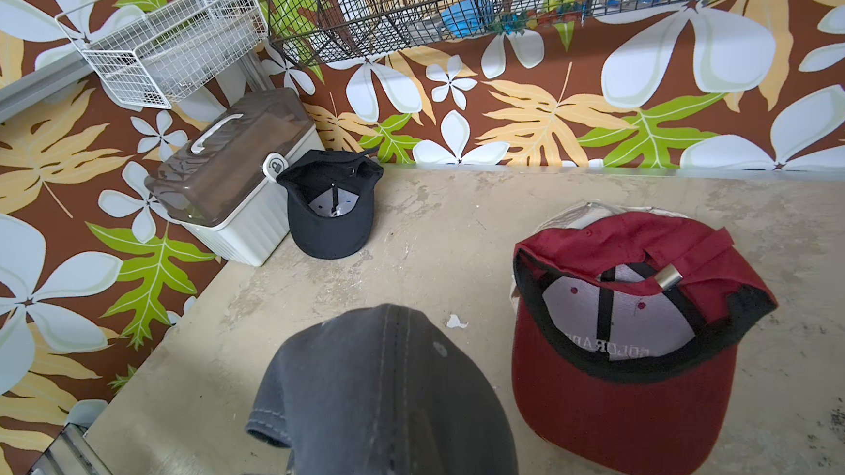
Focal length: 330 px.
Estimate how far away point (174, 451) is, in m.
0.493
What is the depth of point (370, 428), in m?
0.074
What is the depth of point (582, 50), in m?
0.490
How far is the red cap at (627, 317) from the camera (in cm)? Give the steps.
True span ≈ 25.2 cm
Opposite edges: (567, 450), (675, 212)
Span in pixels = sqrt((675 - 567)^2 + (450 - 212)^2) = 261 px
Depth = focal length * true span / span in pixels = 330 * 25.2 / 261 = 31.9 cm
